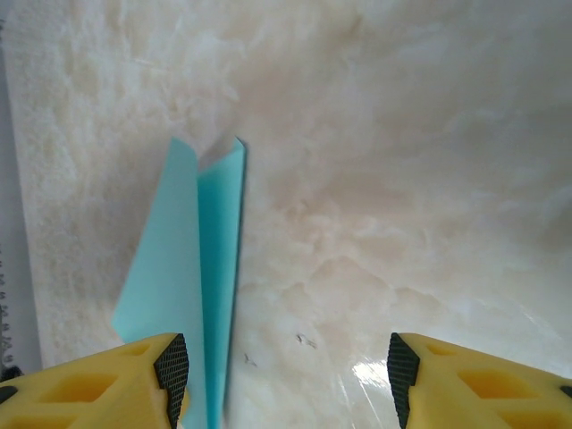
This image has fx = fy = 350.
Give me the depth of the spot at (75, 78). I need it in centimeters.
About 39.8 cm.
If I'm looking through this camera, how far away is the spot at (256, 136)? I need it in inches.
Looks like 7.9 in.
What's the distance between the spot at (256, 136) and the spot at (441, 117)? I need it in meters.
That's roughly 0.103 m.
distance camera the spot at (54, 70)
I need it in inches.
Its depth is about 17.6 in.
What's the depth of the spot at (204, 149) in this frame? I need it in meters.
It's about 0.237 m away.
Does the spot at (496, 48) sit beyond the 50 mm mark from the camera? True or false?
True
